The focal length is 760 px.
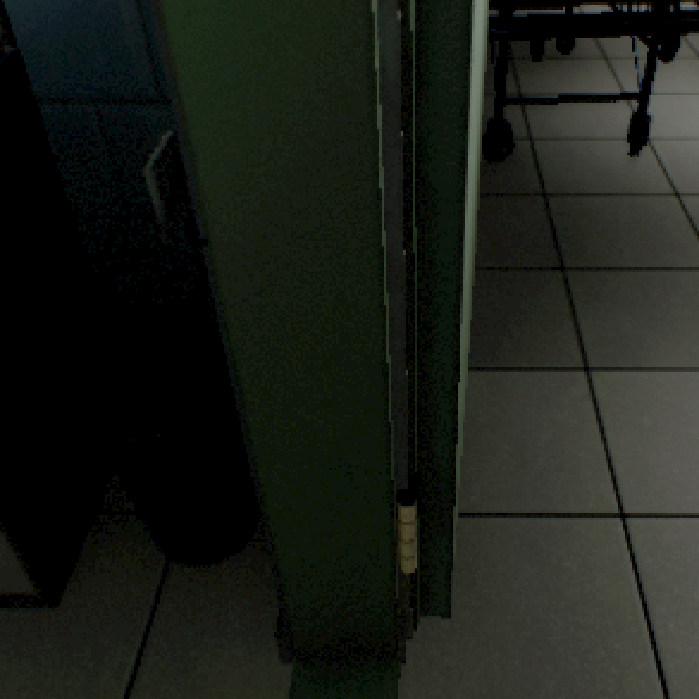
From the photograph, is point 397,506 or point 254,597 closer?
point 397,506

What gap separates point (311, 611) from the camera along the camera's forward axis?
1367 mm

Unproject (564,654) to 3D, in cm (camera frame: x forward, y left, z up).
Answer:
(145, -42, -59)

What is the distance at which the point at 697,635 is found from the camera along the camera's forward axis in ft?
4.78

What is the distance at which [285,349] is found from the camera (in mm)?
980

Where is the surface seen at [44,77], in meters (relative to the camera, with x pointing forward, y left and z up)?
(1.47, 0.56, 0.51)

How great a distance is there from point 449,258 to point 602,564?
95cm

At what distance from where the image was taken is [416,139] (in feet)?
2.87

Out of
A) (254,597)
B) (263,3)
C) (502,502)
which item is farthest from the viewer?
(502,502)

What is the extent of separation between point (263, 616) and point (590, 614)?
661 millimetres

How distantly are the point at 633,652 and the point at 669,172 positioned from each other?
2.09 meters

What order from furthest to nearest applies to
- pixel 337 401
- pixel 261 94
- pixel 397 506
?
pixel 397 506 > pixel 337 401 > pixel 261 94

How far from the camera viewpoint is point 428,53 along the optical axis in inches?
31.9

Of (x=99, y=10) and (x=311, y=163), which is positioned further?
(x=99, y=10)

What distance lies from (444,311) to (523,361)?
45.4 inches

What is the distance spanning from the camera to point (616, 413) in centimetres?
193

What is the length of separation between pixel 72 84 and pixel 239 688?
3.84ft

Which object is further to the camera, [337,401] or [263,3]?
[337,401]

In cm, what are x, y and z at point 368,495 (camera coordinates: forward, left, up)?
(115, -3, -22)

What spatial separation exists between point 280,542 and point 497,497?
69 centimetres

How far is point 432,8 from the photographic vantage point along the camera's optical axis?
779mm

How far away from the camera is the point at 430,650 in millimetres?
1487

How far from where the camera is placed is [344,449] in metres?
1.09
